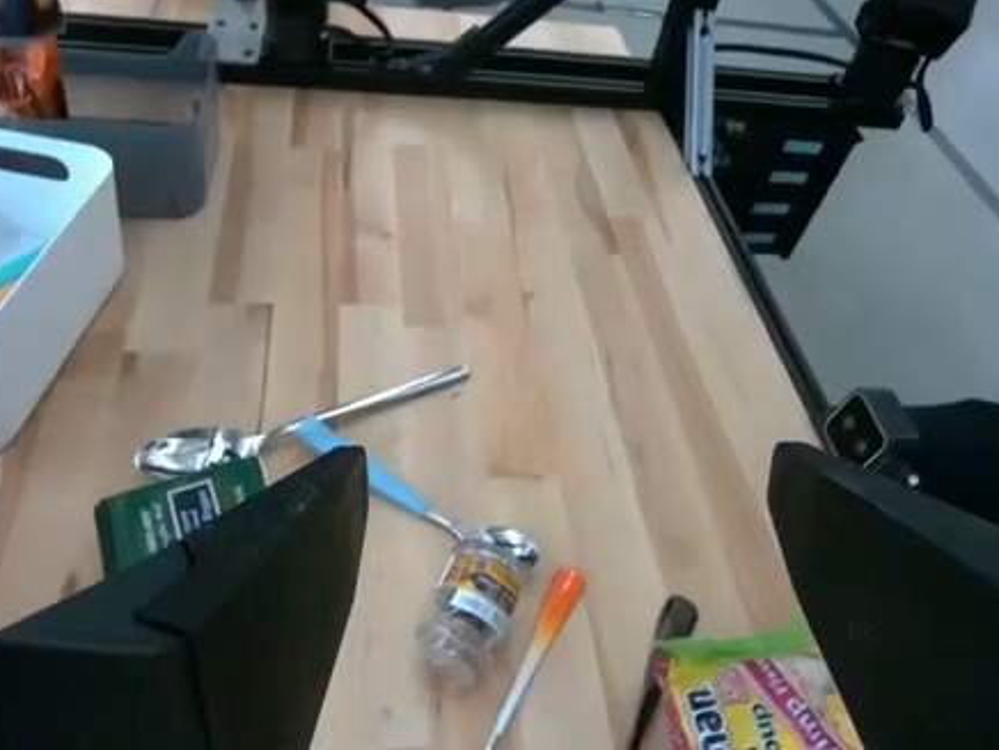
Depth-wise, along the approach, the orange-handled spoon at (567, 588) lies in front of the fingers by 230 millimeters.
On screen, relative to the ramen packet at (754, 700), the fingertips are higher.
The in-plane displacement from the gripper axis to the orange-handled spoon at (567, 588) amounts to 23 millimeters to the right and 201 millimeters down.
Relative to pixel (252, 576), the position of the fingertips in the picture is higher.
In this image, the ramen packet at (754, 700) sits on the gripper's right.
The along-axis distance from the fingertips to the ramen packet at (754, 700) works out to 153 millimeters.
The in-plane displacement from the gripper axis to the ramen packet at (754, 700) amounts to 99 millimeters to the right and 200 millimeters down.
